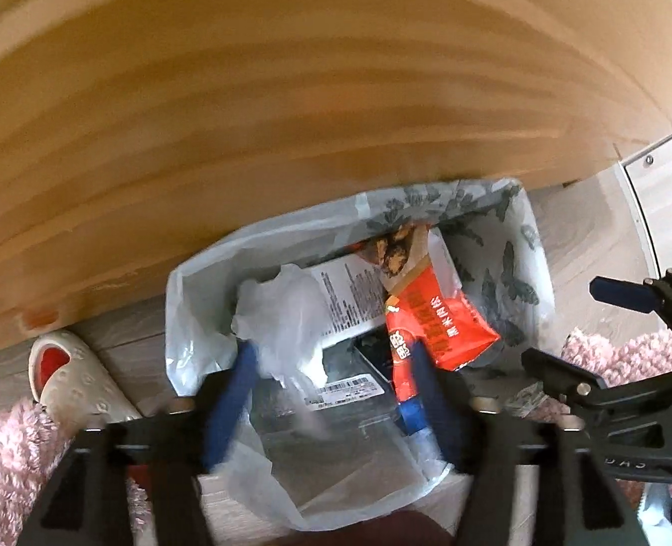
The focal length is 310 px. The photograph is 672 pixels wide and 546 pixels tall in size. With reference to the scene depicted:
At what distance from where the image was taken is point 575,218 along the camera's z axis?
1.762ft

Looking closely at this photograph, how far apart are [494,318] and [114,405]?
399 mm

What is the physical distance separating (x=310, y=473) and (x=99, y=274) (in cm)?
18.7

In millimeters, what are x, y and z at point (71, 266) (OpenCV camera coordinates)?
(-136, -3, 116)

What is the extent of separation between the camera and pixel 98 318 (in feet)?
0.928

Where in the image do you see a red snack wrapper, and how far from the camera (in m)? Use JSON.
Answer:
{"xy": [436, 327], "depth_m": 0.196}

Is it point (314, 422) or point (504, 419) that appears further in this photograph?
point (314, 422)

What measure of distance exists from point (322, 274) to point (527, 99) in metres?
0.190

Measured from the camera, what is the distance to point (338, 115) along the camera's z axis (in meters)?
0.096

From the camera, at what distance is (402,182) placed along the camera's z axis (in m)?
0.179

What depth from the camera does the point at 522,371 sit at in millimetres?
231

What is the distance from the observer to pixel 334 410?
207mm

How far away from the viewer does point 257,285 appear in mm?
224

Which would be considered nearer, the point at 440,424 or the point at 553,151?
the point at 440,424

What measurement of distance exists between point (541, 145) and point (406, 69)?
172mm

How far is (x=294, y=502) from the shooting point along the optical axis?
151 mm

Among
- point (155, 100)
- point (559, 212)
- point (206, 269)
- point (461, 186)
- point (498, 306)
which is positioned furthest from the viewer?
point (559, 212)

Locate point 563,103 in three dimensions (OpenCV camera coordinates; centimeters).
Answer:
(13.1, -9.6, 12.1)

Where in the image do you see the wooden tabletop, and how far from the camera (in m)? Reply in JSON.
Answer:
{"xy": [286, 81], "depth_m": 0.072}

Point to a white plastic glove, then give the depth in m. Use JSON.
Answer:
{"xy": [286, 317], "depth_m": 0.224}
